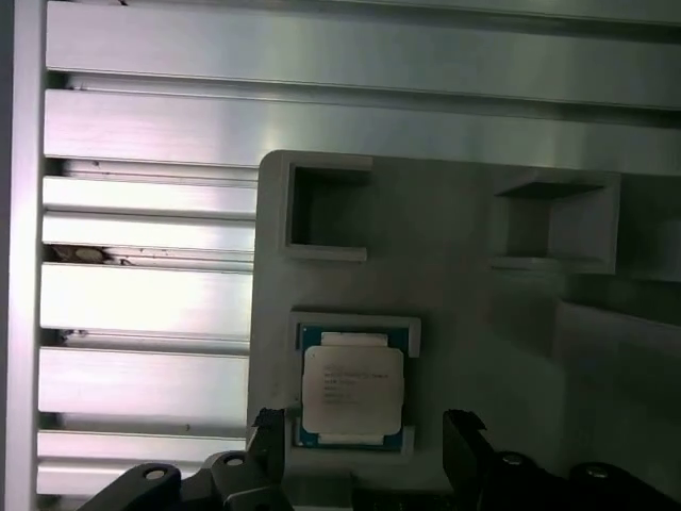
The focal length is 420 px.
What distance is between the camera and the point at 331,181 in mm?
183

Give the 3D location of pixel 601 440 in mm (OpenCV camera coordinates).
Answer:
(125, 86, 199)

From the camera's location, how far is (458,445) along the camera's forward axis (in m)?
0.12

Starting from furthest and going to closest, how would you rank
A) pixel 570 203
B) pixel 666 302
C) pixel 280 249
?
pixel 666 302, pixel 570 203, pixel 280 249

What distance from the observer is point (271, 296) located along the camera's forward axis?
191mm

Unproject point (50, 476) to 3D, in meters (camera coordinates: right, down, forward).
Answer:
(-0.139, 0.103, 0.199)

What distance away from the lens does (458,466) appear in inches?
4.84

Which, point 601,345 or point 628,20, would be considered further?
point 628,20

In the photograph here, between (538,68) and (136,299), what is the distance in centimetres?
21.8

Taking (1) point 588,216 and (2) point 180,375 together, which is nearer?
(1) point 588,216

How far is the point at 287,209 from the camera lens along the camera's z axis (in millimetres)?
154

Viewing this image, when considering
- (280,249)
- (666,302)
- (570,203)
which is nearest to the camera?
(280,249)

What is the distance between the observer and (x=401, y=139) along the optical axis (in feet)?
0.64

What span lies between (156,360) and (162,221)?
2.56 inches

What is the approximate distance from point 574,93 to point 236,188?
16.5 centimetres

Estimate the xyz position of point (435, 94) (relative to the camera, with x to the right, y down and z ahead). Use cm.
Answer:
(4.5, -7.8, 19.6)

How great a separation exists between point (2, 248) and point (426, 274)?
0.20 metres

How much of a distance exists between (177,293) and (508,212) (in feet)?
0.52

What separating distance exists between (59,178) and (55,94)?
0.125 feet

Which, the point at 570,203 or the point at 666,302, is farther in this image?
the point at 666,302

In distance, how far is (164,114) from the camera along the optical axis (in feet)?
0.63

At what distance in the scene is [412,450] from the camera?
0.18 metres

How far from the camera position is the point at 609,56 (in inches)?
7.76
